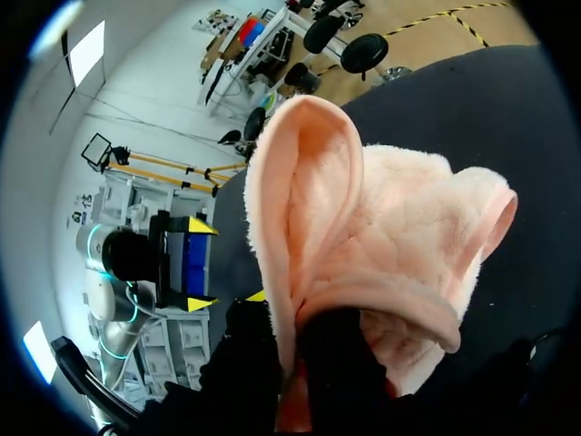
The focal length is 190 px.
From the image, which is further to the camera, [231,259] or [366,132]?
[231,259]

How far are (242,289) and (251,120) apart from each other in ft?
4.555

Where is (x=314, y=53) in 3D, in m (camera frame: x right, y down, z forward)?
(0.108, -0.898, 0.771)

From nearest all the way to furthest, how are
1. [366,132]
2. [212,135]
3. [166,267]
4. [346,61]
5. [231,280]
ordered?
[366,132] → [166,267] → [231,280] → [346,61] → [212,135]

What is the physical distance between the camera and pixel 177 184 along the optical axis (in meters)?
1.783

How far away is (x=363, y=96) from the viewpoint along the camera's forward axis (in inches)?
7.90

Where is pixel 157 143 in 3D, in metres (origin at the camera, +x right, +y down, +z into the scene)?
(-1.580, -0.834, 1.666)

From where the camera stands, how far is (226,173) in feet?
7.145

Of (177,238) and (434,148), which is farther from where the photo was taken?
(177,238)

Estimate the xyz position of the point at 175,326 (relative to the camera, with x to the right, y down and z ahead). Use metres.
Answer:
(-1.254, 1.166, 1.471)

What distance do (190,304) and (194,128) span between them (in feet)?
7.811

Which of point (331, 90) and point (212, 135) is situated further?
point (212, 135)

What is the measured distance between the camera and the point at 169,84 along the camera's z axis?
5.479 ft

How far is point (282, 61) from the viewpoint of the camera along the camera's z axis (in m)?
2.088

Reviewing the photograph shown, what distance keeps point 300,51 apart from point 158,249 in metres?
2.797

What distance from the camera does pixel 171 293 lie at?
207 millimetres

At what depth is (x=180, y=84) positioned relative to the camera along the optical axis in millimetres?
1766

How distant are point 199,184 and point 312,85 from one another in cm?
157.6

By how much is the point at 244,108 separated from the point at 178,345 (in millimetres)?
3043

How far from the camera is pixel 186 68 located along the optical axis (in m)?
1.791

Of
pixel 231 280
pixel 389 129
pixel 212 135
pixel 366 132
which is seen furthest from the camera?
pixel 212 135

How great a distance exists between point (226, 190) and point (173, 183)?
167.5cm

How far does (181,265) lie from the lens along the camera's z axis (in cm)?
21.5
